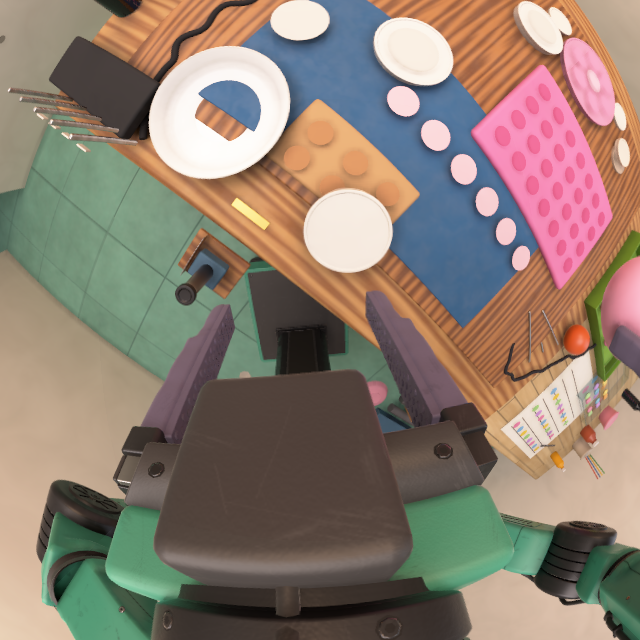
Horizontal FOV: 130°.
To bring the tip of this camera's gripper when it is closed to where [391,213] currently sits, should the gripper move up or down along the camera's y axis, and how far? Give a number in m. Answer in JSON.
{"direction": "up", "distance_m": 0.189}

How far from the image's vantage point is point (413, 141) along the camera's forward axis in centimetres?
41.9

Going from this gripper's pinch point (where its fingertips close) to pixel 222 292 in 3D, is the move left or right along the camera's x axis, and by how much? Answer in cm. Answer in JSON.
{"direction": "left", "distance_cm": 17.8}

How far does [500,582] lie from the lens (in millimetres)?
1264

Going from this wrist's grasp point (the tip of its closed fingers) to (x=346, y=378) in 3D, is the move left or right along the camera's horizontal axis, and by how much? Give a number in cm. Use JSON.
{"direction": "right", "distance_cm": 1.7}

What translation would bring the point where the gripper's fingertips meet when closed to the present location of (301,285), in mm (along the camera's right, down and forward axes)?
(-24, -62, 386)

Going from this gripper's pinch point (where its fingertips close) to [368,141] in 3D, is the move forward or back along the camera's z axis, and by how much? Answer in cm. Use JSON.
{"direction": "forward", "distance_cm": 24.8}

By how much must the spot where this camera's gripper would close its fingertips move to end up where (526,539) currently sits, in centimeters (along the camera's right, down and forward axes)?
(25.5, 26.3, 2.5)

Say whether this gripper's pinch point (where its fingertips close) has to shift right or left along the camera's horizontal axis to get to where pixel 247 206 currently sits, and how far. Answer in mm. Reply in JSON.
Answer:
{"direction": "left", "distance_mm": 118}

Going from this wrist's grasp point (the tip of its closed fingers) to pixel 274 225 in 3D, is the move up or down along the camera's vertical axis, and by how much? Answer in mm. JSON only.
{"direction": "up", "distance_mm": 168}

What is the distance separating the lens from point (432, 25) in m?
0.296

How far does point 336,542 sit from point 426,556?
2.6cm

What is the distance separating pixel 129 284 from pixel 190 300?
121.6cm

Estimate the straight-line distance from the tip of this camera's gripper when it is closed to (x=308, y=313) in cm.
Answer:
97.2

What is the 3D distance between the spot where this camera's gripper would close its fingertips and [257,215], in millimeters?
373

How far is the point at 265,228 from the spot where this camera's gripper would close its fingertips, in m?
0.371

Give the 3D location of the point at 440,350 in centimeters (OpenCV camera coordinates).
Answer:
(30.1, 7.6, 65.6)

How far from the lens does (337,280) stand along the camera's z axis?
55.3cm

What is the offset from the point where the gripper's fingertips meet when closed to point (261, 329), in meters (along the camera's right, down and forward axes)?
(-0.232, 0.046, 0.990)

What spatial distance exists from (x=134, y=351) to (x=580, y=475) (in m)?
3.483
